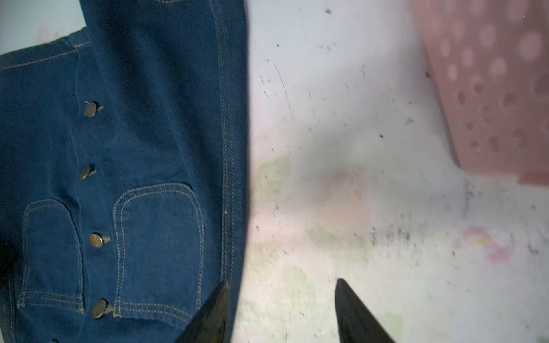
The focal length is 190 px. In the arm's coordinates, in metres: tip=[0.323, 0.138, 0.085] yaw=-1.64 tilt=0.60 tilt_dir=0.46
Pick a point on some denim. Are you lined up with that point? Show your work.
Denim: pixel (153, 60)
Going straight down, the gripper lands at: (305, 246)
Gap right in the image ≈ -0.140 m
Gap up in the image ≈ 0.162 m
Image right, in the arm's axes = (cos(yaw), sin(yaw)) = (cos(-1.64), sin(-1.64)) = (-0.069, -0.998)
Image up, in the arm's axes = (-sin(yaw), cos(yaw)) = (0.998, -0.069)
Move = gap right * image right + gap up * image up = -0.140 * (-0.069, -0.998) + 0.162 * (0.998, -0.069) = (0.171, 0.129) m
Target = tip + move = (0.323, 0.138) + (0.171, 0.129) = (0.494, 0.267) m
Length of the move = sqrt(0.171^2 + 0.129^2) = 0.214 m
Lined up (within 0.02 m)? 0.214 >= 0.02, so no
